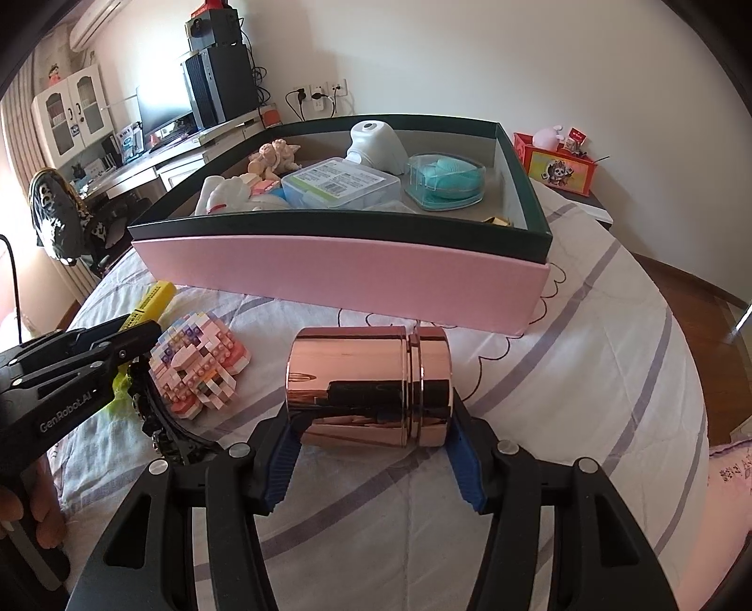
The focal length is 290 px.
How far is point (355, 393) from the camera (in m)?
0.090
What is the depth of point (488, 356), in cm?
12.9
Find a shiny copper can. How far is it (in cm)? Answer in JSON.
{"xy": [358, 385], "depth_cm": 9.1}
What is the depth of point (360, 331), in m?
0.106
